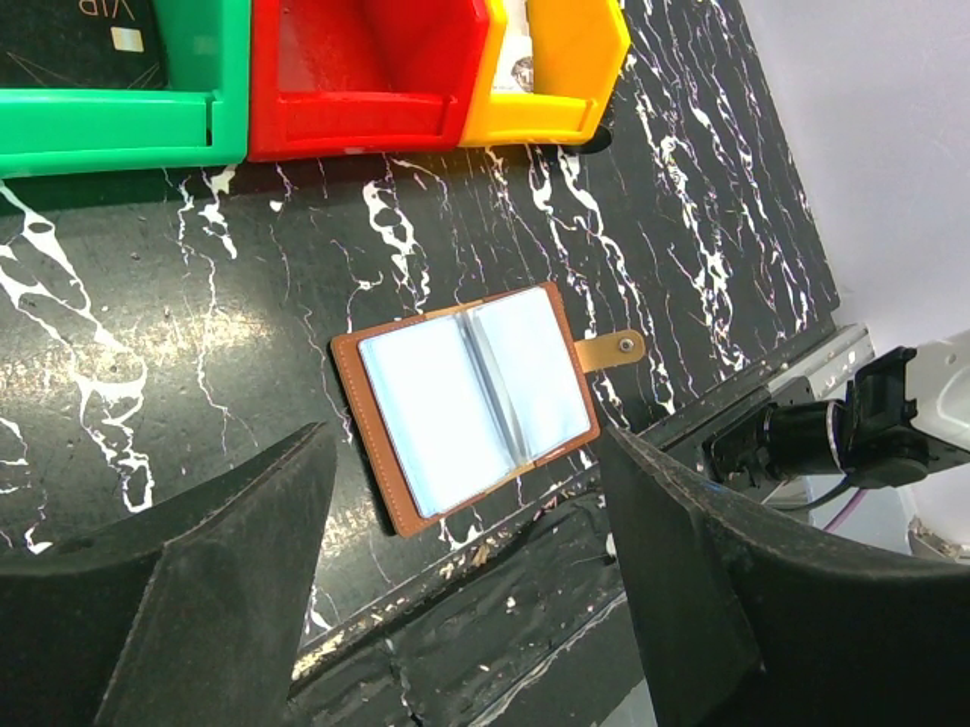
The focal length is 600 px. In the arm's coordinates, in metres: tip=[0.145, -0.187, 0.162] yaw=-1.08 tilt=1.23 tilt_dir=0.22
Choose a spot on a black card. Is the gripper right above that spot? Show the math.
Black card: at (58, 44)
Where the gripper would land: (263, 477)
Gap right in the picture ≈ -0.104 m
Gap up in the picture ≈ 0.161 m
Picture right, in the arm's axes = (cos(yaw), sin(yaw)) = (cos(-1.08), sin(-1.08)) = (0.471, -0.882)
Picture up, in the arm's axes = (-sin(yaw), cos(yaw)) = (0.882, 0.471)
Move = gap right · picture right + gap up · picture up = -0.104 · (0.471, -0.882) + 0.161 · (0.882, 0.471) = (0.093, 0.168) m
Target = tip + move = (0.145, -0.187) + (0.093, 0.168) = (0.238, -0.019) m
Distance to move = √(0.093² + 0.168²) = 0.192 m
Lined up (within 0.02 m)? 0.192 ≥ 0.02, so no
